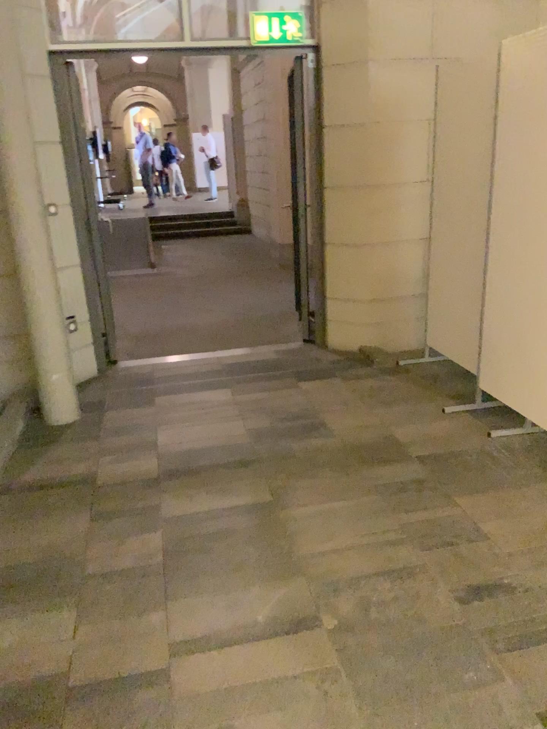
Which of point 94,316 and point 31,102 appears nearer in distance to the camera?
point 31,102

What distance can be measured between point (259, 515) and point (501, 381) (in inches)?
60.4

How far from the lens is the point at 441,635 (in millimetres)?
1918

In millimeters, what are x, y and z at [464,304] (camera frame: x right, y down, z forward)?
(1174, -317, 3725)

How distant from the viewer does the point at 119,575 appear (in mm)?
2270

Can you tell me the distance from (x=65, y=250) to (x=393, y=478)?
264cm

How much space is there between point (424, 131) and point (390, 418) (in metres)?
2.04

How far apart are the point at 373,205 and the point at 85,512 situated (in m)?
2.85

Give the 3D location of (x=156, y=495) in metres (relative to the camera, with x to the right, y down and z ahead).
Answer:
(-0.53, 0.64, 2.81)

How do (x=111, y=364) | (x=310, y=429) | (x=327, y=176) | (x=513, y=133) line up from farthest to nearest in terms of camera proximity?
(x=111, y=364)
(x=327, y=176)
(x=310, y=429)
(x=513, y=133)

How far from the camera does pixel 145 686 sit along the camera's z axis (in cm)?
179

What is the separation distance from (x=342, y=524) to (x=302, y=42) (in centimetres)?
333

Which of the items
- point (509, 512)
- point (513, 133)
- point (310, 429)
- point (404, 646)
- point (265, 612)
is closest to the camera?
point (404, 646)

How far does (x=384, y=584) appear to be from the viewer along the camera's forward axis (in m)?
2.15

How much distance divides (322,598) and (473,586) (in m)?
0.52

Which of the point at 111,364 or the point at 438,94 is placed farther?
the point at 111,364

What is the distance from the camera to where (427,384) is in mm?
3916

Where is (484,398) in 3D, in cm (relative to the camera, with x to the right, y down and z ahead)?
(124, 25, 356)

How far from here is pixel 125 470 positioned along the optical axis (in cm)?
305

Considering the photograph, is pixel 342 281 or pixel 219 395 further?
pixel 342 281

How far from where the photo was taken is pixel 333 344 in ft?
15.3

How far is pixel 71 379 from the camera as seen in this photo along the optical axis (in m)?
3.73

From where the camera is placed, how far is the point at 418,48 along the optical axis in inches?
159
